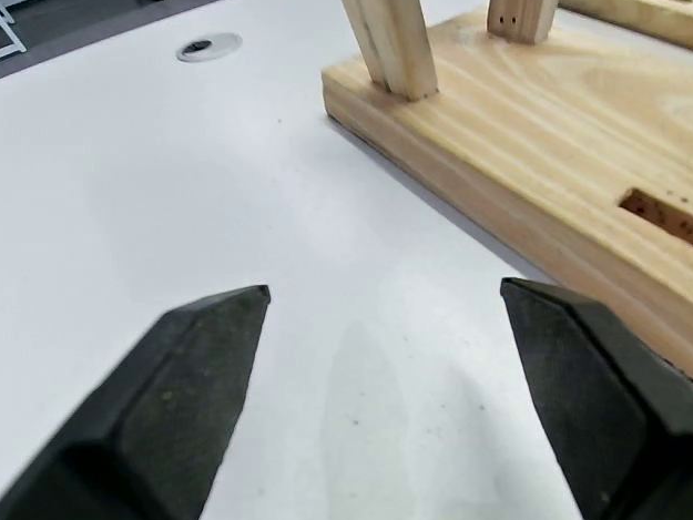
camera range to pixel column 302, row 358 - 13cm
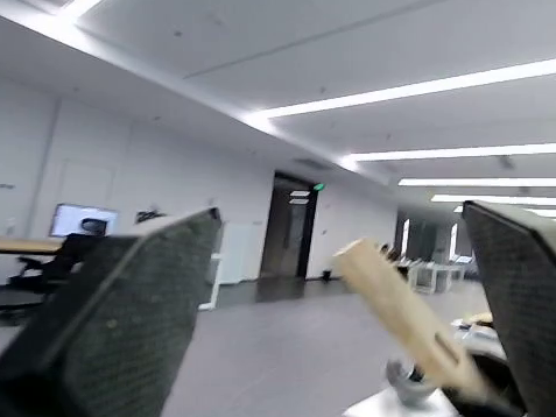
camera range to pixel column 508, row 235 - 7cm
